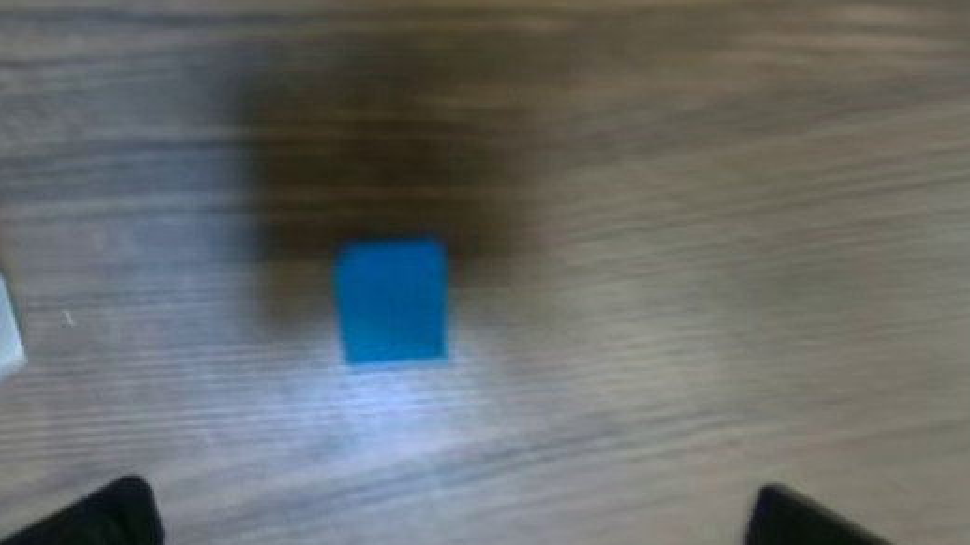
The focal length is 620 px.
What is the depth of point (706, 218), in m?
0.166
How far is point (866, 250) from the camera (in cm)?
17.1
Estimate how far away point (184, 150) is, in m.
0.156
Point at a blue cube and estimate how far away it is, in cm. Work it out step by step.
Location: (392, 272)
Edges: (388, 239), (394, 359)
Size in the image = sqrt((394 - 388)**2 + (359 - 239)**2) = 120 px
Real size ~ 2.8 cm
Depth = focal length * real size / size in the image = 620 * 2.8 / 120 = 14.5 cm
